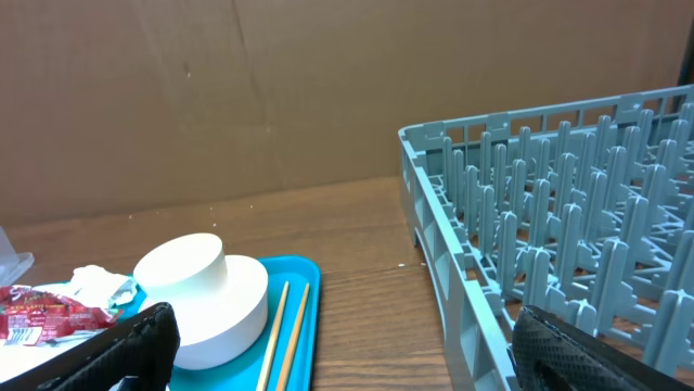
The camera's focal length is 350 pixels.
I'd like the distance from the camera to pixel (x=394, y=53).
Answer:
Approximately 54.1 centimeters.
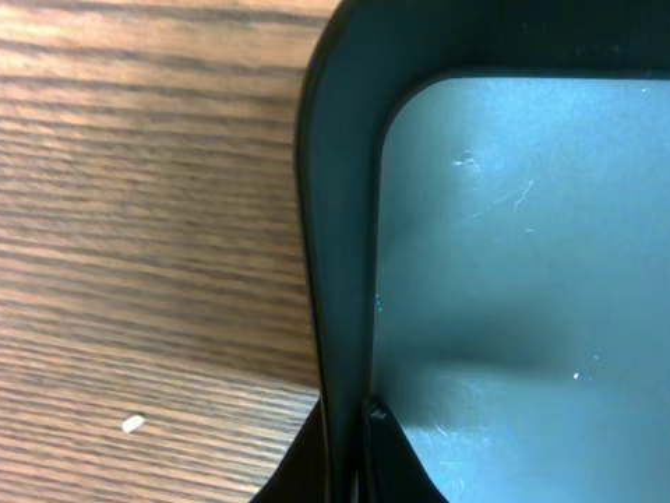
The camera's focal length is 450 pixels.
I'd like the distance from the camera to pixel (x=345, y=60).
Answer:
Approximately 8.3 centimeters.
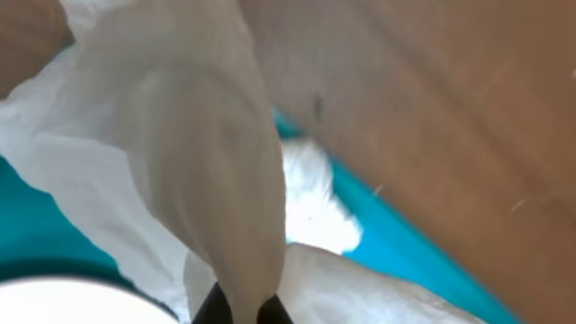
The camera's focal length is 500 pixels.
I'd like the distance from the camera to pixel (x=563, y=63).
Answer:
Approximately 29.7 centimeters.
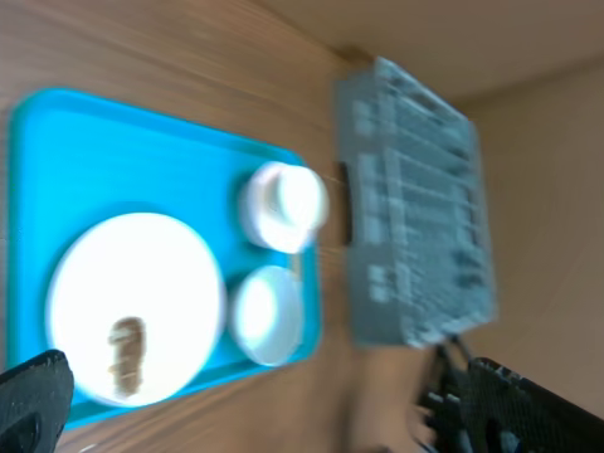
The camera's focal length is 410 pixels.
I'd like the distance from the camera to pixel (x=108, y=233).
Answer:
Approximately 37.5 centimeters.
